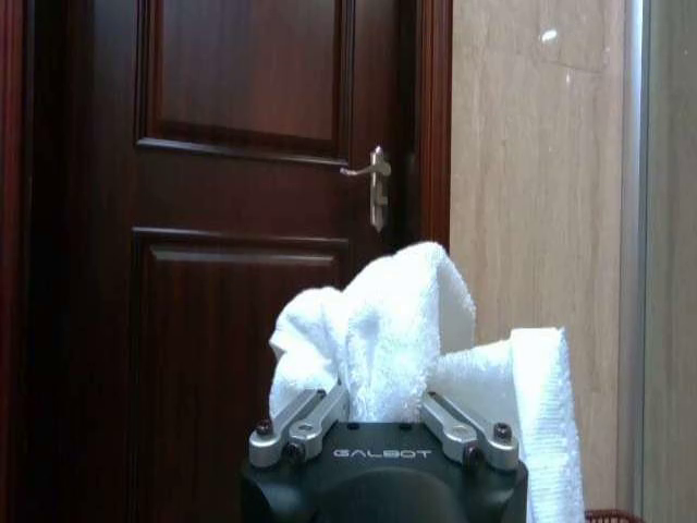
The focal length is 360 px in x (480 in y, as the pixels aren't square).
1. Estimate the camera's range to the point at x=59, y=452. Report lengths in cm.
66.1 centimetres
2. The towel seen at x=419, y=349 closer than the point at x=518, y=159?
Yes
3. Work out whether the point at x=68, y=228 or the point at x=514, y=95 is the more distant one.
The point at x=514, y=95
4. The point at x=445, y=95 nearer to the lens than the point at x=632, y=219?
Yes
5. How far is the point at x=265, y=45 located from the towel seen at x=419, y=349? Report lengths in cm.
74.8 centimetres
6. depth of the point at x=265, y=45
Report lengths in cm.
77.1 centimetres
